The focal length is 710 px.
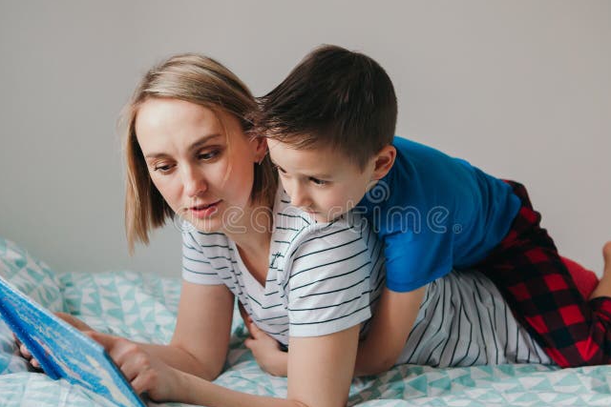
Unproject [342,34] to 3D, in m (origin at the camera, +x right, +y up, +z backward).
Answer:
(0.12, 0.53, -2.23)

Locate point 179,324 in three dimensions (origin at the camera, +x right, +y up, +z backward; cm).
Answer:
(-24, -23, -137)

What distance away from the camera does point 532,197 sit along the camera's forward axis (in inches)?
99.3

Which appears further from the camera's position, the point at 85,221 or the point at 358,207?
the point at 85,221

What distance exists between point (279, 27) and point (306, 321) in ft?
4.33

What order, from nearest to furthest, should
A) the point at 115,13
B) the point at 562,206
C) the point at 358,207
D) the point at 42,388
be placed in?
1. the point at 42,388
2. the point at 358,207
3. the point at 115,13
4. the point at 562,206

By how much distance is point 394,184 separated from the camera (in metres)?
1.22

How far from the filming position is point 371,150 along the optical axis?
1.07 metres

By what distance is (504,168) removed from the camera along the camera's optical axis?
247cm

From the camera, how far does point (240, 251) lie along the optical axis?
1272 millimetres

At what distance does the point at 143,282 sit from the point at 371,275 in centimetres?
75

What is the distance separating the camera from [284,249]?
3.81ft

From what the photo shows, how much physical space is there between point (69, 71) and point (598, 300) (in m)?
1.59

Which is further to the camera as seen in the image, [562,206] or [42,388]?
[562,206]

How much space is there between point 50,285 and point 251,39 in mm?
998

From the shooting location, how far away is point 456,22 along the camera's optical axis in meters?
2.30

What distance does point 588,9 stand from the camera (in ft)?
7.77

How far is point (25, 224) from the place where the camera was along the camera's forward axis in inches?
88.5

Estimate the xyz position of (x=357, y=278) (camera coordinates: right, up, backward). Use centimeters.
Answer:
(8, -12, -113)

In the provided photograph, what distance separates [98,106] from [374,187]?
1266 millimetres

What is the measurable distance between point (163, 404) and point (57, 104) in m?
1.38

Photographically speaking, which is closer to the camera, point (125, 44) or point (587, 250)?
point (125, 44)

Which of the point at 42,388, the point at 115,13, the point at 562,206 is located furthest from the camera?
the point at 562,206
